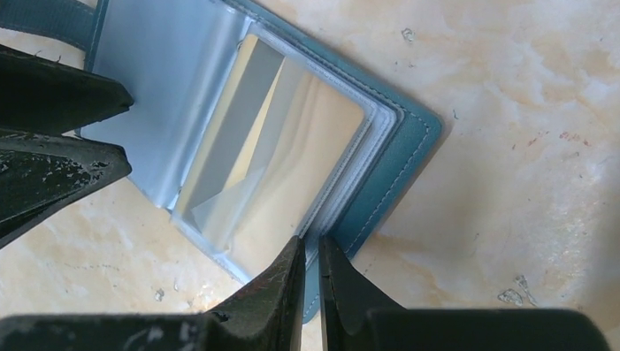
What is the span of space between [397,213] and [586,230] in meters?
0.06

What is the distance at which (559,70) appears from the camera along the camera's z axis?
11.1cm

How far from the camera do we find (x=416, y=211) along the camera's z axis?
138mm

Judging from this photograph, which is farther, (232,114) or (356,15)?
(232,114)

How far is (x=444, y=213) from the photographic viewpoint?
0.13m

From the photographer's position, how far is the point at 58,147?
12.9cm

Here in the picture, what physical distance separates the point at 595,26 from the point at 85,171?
16.9cm

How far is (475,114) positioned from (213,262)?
0.13m

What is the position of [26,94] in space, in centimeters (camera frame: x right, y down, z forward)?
(-11.5, -3.3, 15.9)

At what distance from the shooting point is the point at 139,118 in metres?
0.18

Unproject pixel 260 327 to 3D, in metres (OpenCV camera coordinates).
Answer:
(-0.008, 0.026, 0.064)

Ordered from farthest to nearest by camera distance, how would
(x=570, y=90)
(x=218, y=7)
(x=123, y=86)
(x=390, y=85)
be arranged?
(x=123, y=86) → (x=218, y=7) → (x=390, y=85) → (x=570, y=90)

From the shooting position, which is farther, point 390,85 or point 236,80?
point 236,80

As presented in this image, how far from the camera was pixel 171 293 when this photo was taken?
20.3 cm

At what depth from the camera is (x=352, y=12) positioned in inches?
5.30

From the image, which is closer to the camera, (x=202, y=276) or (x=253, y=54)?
(x=253, y=54)

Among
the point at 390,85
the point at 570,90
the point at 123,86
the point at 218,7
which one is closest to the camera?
the point at 570,90

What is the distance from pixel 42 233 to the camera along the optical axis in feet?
0.80

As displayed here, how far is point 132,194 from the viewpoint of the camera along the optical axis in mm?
201

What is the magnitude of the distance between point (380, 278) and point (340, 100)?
7.0 centimetres

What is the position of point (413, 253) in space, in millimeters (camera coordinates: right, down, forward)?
(39, 29, 141)

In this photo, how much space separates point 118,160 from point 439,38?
120 millimetres

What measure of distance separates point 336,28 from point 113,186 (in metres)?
0.14
